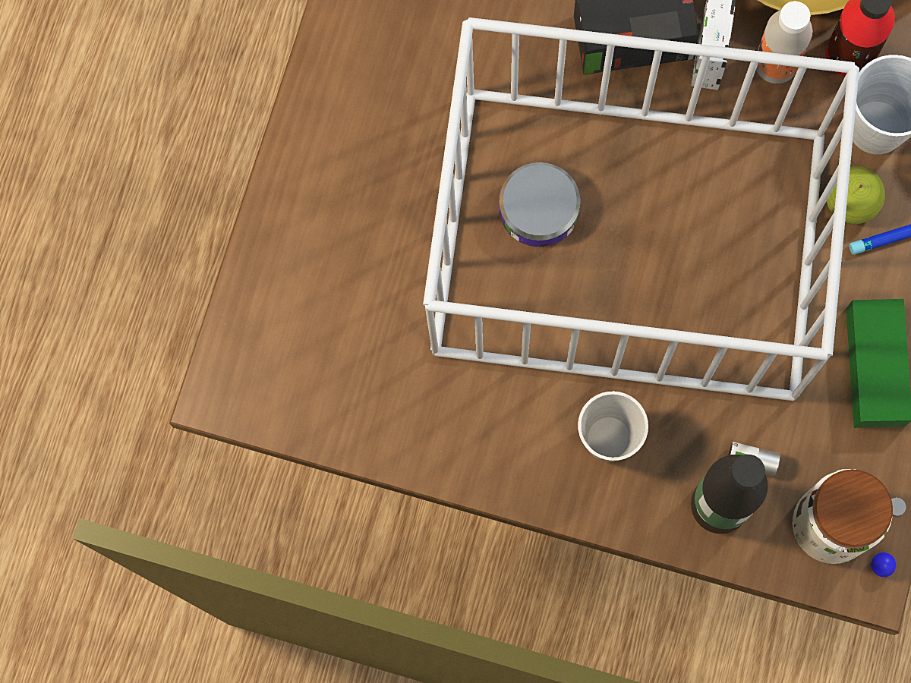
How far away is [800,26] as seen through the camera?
6.441 feet

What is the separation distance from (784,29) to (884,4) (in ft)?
0.333

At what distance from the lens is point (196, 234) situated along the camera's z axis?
2.989m

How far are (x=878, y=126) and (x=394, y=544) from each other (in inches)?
43.52

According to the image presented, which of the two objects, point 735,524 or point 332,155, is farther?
point 332,155

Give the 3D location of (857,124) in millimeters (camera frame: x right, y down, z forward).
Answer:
(415, -224, 2007)

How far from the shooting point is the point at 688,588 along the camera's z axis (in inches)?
112.47

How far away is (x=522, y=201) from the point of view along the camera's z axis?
80.05 inches

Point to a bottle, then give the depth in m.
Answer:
[729,493], 1.823 m

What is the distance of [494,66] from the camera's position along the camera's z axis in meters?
2.103

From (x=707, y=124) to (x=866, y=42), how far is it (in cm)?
18.8

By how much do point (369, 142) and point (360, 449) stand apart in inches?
13.15

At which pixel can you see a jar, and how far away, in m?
(843, 516), 1.861 m

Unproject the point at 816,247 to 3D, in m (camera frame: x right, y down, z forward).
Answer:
(0.365, -0.096, 1.966)

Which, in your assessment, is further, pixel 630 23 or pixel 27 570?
pixel 27 570

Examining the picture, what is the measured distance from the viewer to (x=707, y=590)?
2856 millimetres

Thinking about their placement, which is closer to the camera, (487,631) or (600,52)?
(600,52)

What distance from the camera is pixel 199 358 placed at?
6.693 feet

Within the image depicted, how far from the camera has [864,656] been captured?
2.830 metres
